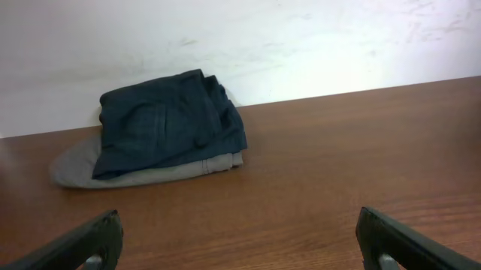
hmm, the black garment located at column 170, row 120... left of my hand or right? left
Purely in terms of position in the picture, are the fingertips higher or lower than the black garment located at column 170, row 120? lower
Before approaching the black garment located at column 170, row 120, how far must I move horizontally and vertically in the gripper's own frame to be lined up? left by 5.0 inches / down by 3.8 inches
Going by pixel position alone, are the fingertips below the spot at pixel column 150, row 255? no
